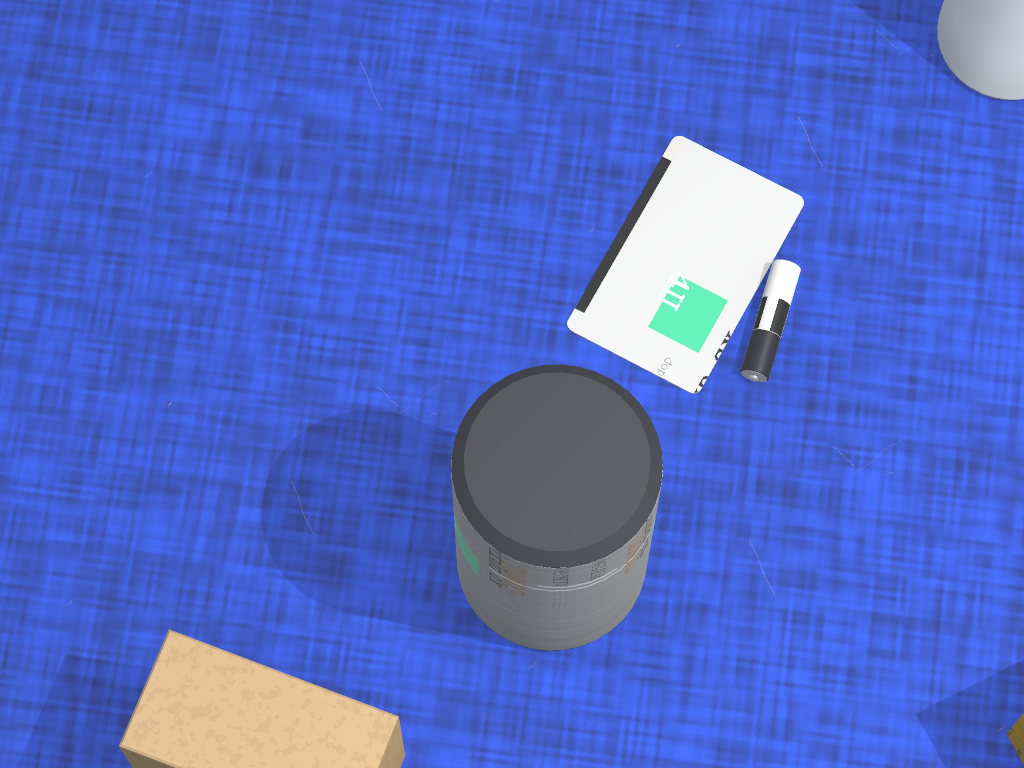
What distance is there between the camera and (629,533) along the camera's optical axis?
90.9 cm

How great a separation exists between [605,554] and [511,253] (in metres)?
0.189

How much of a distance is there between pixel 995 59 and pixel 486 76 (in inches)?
7.31

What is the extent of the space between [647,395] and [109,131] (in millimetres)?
221

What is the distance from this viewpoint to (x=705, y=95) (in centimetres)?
108.5

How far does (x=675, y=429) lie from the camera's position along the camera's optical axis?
1044 millimetres

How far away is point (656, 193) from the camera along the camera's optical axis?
1072 mm

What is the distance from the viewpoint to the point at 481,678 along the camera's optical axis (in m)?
1.016

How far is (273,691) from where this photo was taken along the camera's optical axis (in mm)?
946

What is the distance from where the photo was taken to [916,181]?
42.29 inches

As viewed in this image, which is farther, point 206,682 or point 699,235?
point 699,235

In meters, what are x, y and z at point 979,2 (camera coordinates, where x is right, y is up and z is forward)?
(0.163, 0.133, 1.025)

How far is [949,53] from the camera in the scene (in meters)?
1.076

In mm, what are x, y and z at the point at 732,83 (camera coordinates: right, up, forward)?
(81, 111, 1086)

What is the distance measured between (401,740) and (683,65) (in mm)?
279

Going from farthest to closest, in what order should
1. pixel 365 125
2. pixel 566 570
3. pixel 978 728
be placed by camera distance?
pixel 365 125, pixel 978 728, pixel 566 570

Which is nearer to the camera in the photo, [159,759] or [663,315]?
[159,759]
